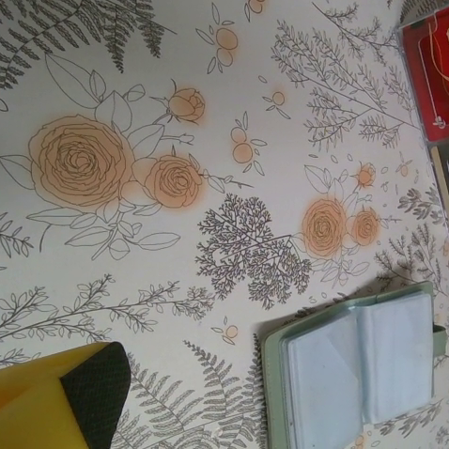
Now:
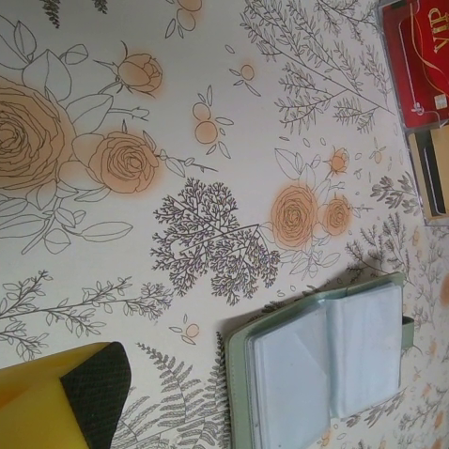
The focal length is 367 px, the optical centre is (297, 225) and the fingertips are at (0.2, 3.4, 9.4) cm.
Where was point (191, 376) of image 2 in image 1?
[230, 373]
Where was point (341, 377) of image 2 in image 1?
[373, 382]
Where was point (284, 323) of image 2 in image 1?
[315, 327]
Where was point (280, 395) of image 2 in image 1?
[313, 396]
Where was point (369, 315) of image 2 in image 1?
[399, 322]
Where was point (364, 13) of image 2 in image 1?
[386, 37]
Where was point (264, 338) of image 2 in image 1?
[297, 341]
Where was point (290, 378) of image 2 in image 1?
[323, 380]
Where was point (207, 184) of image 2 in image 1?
[244, 199]
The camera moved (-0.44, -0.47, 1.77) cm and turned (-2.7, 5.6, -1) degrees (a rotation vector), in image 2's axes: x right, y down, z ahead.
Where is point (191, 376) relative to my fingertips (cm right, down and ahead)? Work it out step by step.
Same point in image 1: (230, 373)
Lens distortion: small
With the camera's turn undone = (230, 373) rotated by (2.7, -5.6, 1) degrees = (191, 355)
Parallax in y = 355 - 376 = -21 px
Pixels from centre = 355 - 225 = 130 px
Depth = (focal length * move down - pixels from centre * move ahead) / parallax = (367 * (-0.47) - 130 * 1.77) / (-21) = (-172.49 - 230.1) / (-21) = -402.59 / (-21) = 19.2 cm
Right of the camera = (x - centre x) * depth / focal length = (191 - 297) * 19.2 / 367 = -5.5 cm
Down from the camera = (y - centre y) * depth / focal length = (376 - 225) * 19.2 / 367 = 7.9 cm
From the fingertips = (right, down, depth) - fingertips = (-5.5, 7.9, 19.2) - (0.2, 3.4, 9.4) = (-5.7, 4.5, 9.8) cm
Between the fingers? no
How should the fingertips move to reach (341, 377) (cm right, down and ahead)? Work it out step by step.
Same point in image 1: (373, 382)
Lens distortion: small
With the camera's turn undone = (373, 382) rotated by (2.7, -5.6, 1) degrees = (333, 361)
Parallax in y = 361 - 377 = -16 px
Pixels from centre = 361 - 225 = 136 px
Depth = (focal length * move down - pixels from centre * move ahead) / parallax = (367 * (-0.47) - 136 * 1.77) / (-16) = (-172.49 - 240.72) / (-16) = -413.21 / (-16) = 25.8 cm
Right of the camera = (x - centre x) * depth / focal length = (341 - 297) * 25.8 / 367 = 3.1 cm
Down from the camera = (y - centre y) * depth / focal length = (377 - 225) * 25.8 / 367 = 10.7 cm
From the fingertips = (right, down, depth) - fingertips = (3.1, 10.7, 25.8) - (0.2, 3.4, 9.4) = (2.9, 7.3, 16.4) cm
Between the fingers? no
